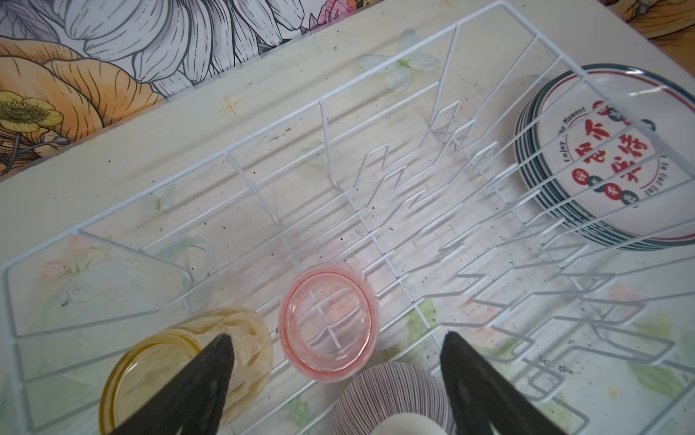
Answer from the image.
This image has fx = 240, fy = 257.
In the photo, the ribbed bowl at (x=391, y=388) is found to the right of the gripper.
For the TCP to aim directly at the amber tumbler at (x=150, y=369), the required in-plane correction is 0.11 m to the left and 0.06 m down.
The remaining forward travel before the fingers are even with the amber tumbler at (x=150, y=369) is 0.03 m.
Ignoring sideways offset, the ribbed bowl at (x=391, y=388) is ahead of the fingertips along the approach axis by 0.05 m.
